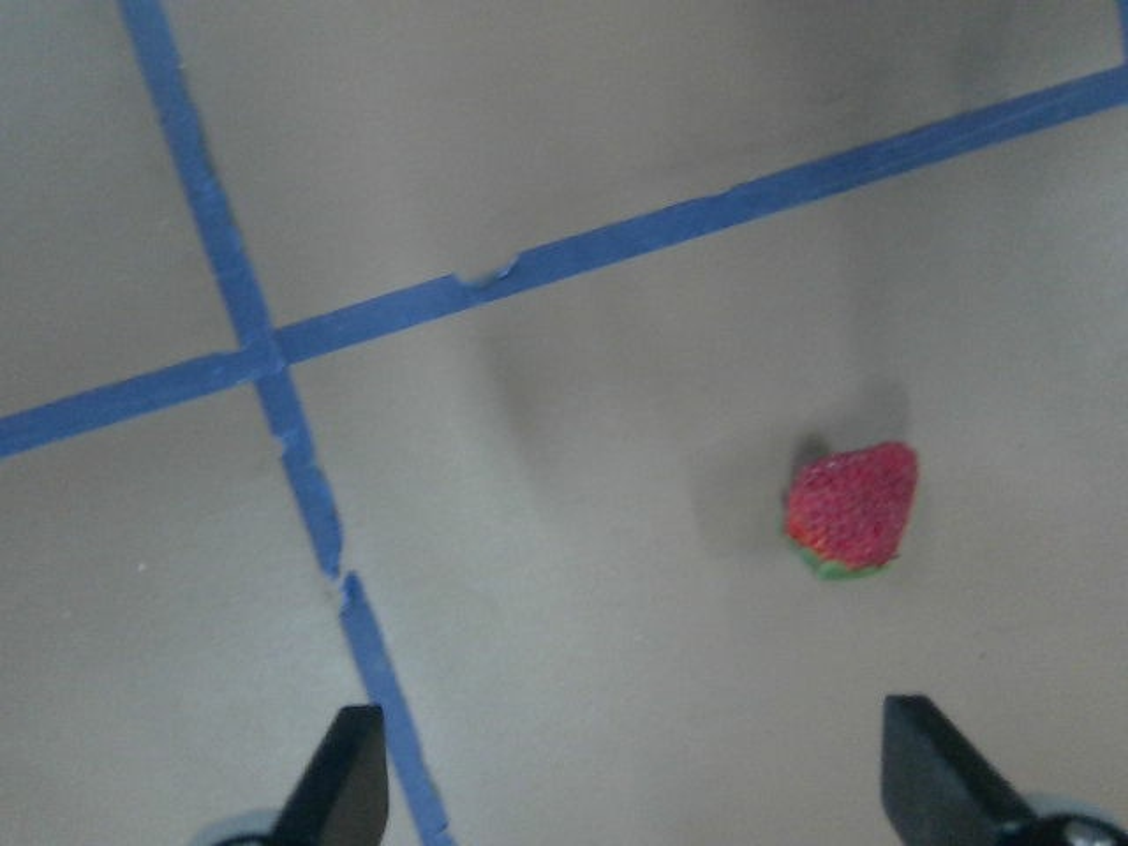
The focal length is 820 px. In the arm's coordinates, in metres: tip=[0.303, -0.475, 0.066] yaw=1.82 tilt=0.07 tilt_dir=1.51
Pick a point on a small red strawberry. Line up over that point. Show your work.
Small red strawberry: pixel (852, 497)
Going straight down, the gripper lands at: (594, 595)
Offset right in the picture ≈ 0.063 m
Offset up in the picture ≈ 0.032 m
Picture right, in the arm's axes = (cos(yaw), sin(yaw)) = (cos(1.82), sin(1.82)) = (-0.247, 0.969)
Picture up, in the arm's axes = (-sin(yaw), cos(yaw)) = (-0.969, -0.247)
Move = offset right * picture right + offset up * picture up = 0.063 * (-0.247, 0.969) + 0.032 * (-0.969, -0.247) = (-0.047, 0.053) m
New position = tip + move = (0.303, -0.475) + (-0.047, 0.053) = (0.256, -0.422) m
Length of the move = sqrt((-0.047)^2 + 0.053^2) = 0.071 m
Already lined up (within 0.02 m)? 0.071 >= 0.02, so no
